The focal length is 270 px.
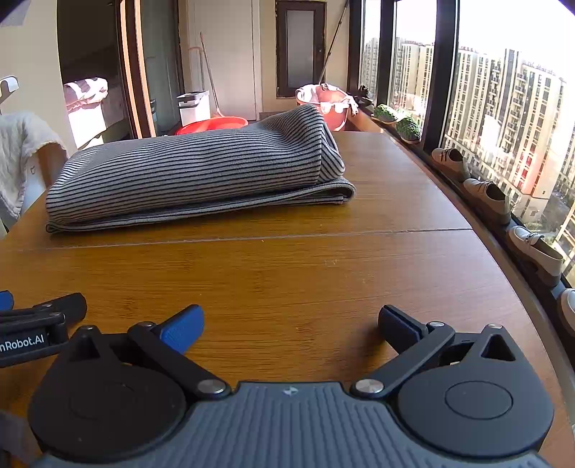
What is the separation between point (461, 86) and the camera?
0.85 m

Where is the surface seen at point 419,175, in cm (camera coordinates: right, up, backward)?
(15.8, 8.4, -29.4)

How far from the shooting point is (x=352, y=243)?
0.20 metres

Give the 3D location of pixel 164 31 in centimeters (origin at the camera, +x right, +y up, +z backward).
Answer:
(-105.4, 178.3, -153.6)

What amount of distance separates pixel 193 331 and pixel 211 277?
5.8 centimetres

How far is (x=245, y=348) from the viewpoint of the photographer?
13.5 centimetres

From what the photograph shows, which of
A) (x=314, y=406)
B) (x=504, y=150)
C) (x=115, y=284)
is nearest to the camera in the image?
(x=314, y=406)

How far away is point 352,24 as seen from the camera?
1712 millimetres

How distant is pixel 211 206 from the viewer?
214mm

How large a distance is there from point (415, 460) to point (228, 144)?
22.4 centimetres

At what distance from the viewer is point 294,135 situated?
215mm

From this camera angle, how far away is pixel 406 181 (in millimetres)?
278

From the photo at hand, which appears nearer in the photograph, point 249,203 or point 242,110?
point 249,203

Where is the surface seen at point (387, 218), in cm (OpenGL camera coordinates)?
(8.5, 2.3, -22.3)

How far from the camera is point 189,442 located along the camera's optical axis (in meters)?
0.04

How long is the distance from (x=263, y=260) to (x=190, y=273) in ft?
0.17

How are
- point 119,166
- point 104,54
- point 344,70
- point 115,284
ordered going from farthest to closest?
1. point 344,70
2. point 104,54
3. point 119,166
4. point 115,284

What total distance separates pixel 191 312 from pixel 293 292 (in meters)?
0.07

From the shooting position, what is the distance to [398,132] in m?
1.29

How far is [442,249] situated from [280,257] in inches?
5.15

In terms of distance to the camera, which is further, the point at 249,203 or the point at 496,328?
the point at 249,203

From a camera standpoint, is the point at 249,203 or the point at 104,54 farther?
the point at 104,54

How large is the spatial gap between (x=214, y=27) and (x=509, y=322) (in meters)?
2.54
